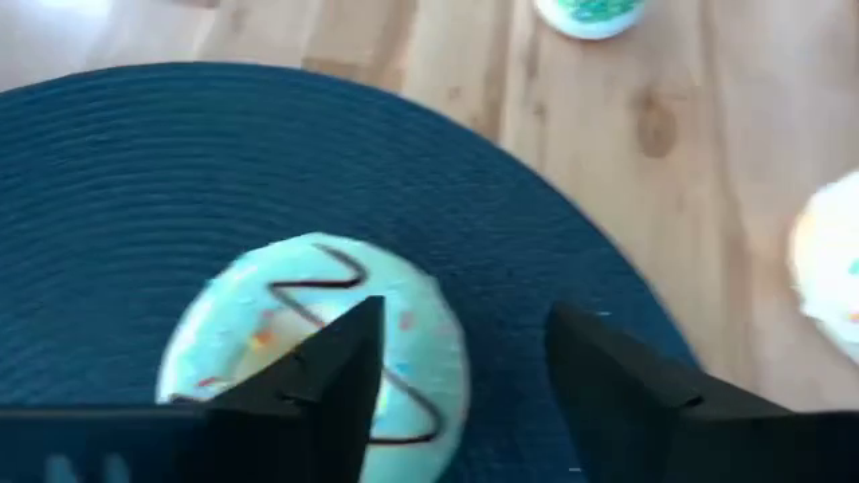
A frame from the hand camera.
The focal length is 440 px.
TCP centering move for the brown zigzag at (320, 283) = Left by 41 millimeters and up by 5 millimeters
the brown zigzag at (320, 283) distance along gripper axis = 11 millimeters
